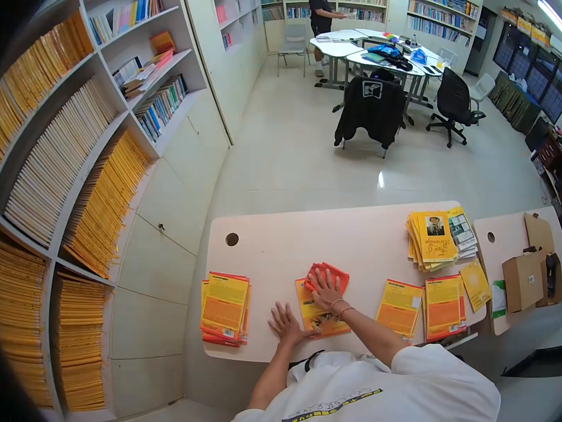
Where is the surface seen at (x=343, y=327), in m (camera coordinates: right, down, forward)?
(0.211, 0.415, 0.660)

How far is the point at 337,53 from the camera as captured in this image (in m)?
1.629

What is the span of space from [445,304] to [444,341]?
235 millimetres

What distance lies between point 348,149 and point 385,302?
1.741 meters

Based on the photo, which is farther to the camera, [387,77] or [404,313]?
[387,77]

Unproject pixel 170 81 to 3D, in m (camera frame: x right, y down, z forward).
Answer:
(-0.897, -1.009, 1.304)

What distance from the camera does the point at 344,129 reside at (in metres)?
1.858

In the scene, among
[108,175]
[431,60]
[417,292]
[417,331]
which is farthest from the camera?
[431,60]

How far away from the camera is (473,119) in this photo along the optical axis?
5.102 ft

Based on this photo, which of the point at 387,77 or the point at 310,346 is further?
the point at 387,77

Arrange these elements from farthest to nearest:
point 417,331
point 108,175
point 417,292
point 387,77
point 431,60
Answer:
point 431,60, point 387,77, point 108,175, point 417,292, point 417,331

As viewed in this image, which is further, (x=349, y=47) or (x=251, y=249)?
(x=349, y=47)

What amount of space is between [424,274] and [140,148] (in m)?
1.654

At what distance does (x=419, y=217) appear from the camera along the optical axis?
749 millimetres

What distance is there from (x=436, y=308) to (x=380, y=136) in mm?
1649

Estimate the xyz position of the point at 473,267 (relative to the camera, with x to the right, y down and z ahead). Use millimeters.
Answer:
(876, 270, 664)

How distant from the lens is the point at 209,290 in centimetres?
75.0

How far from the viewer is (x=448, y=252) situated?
636mm

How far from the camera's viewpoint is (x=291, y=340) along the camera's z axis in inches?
23.34

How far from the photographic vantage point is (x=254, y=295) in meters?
0.786

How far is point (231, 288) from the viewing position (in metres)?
0.742

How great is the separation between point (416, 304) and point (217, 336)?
2.474 ft

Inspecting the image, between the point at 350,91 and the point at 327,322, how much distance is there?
5.549 feet
